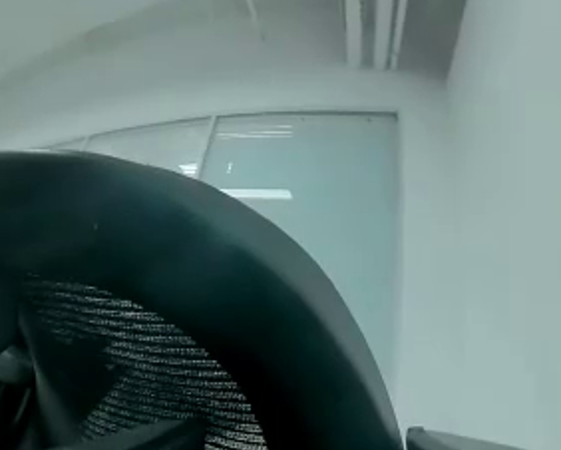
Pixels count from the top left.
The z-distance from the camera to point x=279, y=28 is 202.7 centimetres.
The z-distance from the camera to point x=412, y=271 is 122.1 centimetres.
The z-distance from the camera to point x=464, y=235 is 116.8 centimetres.
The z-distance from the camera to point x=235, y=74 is 192.4 centimetres.
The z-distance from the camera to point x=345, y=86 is 169.3 centimetres.
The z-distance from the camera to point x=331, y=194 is 146.0 centimetres.
